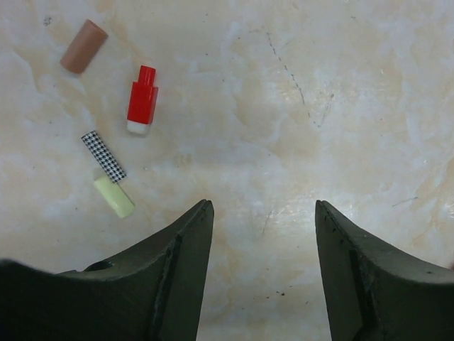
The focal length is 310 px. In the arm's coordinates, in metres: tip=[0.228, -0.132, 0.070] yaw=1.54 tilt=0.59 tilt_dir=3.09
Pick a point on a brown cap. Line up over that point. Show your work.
Brown cap: pixel (90, 37)
Where the gripper would land: (262, 172)
Error right in the picture ≈ -0.100 m
Error up in the picture ≈ 0.085 m
Picture right, in the arm's axes = (cos(yaw), sin(yaw)) = (cos(1.54), sin(1.54)) = (0.031, 1.000)
Picture up, in the arm's axes = (-sin(yaw), cos(yaw)) = (-1.000, 0.031)
Move = error right * picture right + error up * picture up = -0.100 * (0.031, 1.000) + 0.085 * (-1.000, 0.031) = (-0.088, -0.097) m
Target = tip + move = (0.228, -0.132) + (-0.088, -0.097) = (0.140, -0.229) m
Distance to move = sqrt((-0.088)^2 + (-0.097)^2) = 0.131 m
Lined up already (within 0.02 m)? 0.131 >= 0.02, so no
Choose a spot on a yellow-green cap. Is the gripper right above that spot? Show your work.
Yellow-green cap: pixel (115, 197)
Where the gripper would land: (262, 172)
Error right in the picture ≈ -0.098 m
Error up in the picture ≈ -0.013 m
Picture right, in the arm's axes = (cos(yaw), sin(yaw)) = (cos(1.54), sin(1.54)) = (0.031, 1.000)
Picture up, in the arm's axes = (-sin(yaw), cos(yaw)) = (-1.000, 0.031)
Move = error right * picture right + error up * picture up = -0.098 * (0.031, 1.000) + (-0.013) * (-1.000, 0.031) = (0.010, -0.098) m
Target = tip + move = (0.228, -0.132) + (0.010, -0.098) = (0.238, -0.230) m
Distance to move = sqrt(0.010^2 + (-0.098)^2) = 0.099 m
Lined up (within 0.02 m)? 0.099 >= 0.02, so no
